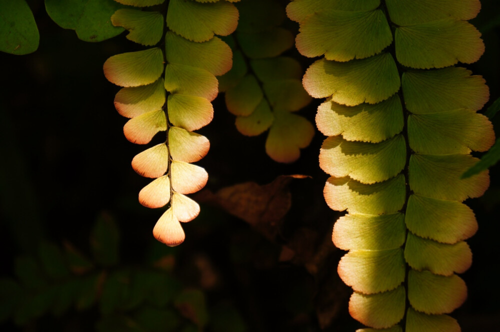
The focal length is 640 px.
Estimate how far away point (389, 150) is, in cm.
12.4
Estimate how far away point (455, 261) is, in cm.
12.1
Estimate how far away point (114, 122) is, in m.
0.210
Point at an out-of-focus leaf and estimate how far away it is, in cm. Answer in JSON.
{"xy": [256, 202], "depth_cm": 15.2}
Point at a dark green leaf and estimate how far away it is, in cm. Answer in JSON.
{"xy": [105, 240], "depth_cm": 18.3}
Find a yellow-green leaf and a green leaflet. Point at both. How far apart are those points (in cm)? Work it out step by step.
Yellow-green leaf: at (353, 80), depth ≈ 12.5 cm
Green leaflet: at (344, 35), depth ≈ 12.5 cm
Difference in the image plane ≈ 0.9 cm
Depth difference = 12.5 - 12.5 = 0.0 cm
Straight-line distance = √(difference in the image plane² + depth difference²) = √(0.9² + 0.0²) = 0.9 cm
